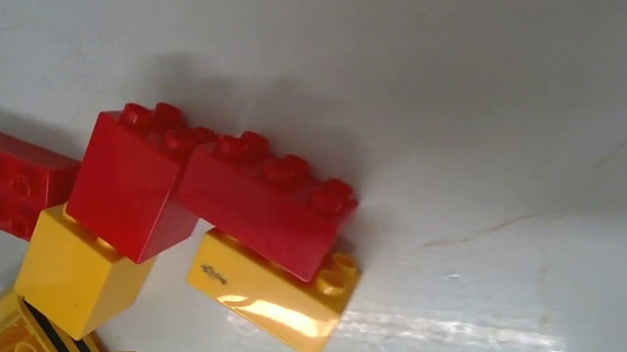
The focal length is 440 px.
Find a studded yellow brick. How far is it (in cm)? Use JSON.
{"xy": [79, 280], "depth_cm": 15.2}
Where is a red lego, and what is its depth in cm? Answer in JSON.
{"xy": [8, 178], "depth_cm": 16.5}
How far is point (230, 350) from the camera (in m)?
0.180
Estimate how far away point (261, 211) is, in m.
0.125
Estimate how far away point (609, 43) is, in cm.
11.8
